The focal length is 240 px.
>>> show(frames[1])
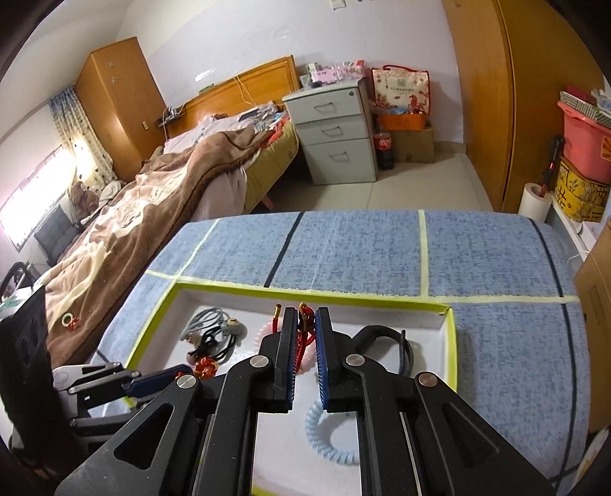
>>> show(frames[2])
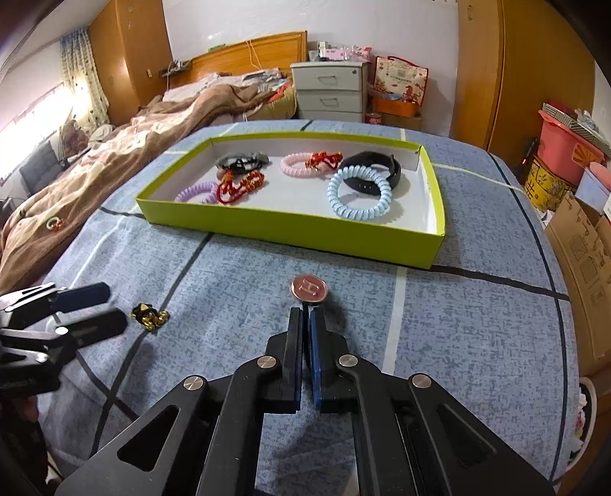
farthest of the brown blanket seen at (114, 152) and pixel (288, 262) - the brown blanket seen at (114, 152)
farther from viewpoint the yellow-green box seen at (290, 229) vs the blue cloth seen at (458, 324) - the yellow-green box
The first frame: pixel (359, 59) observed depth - 41.4 inches
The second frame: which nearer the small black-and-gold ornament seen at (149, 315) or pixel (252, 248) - the small black-and-gold ornament seen at (149, 315)
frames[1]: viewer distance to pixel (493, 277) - 6.4 inches
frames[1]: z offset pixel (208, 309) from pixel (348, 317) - 2.3 inches
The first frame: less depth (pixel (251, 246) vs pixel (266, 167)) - pixel (251, 246)
